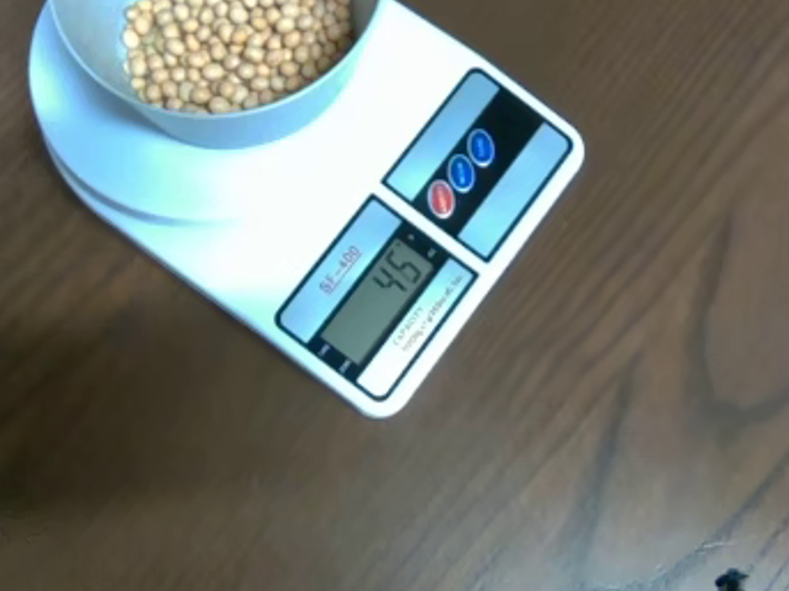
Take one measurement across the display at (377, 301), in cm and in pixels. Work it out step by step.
Real span ≈ 5.1 cm
Opposite edges: (338, 351), (415, 253)
Span in pixels = √((415 − 338)² + (351 − 253)²) = 125 px
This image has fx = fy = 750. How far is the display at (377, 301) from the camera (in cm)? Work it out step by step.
Depth = focal length × real span ÷ span in pixels = 750 × 5.1 ÷ 125 = 30.6 cm
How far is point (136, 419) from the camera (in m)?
0.310
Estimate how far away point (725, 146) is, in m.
0.335
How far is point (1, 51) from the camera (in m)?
0.344
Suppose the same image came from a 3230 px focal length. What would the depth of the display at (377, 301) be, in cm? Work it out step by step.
Depth = focal length × real span ÷ span in pixels = 3230 × 5.1 ÷ 125 = 131.8 cm
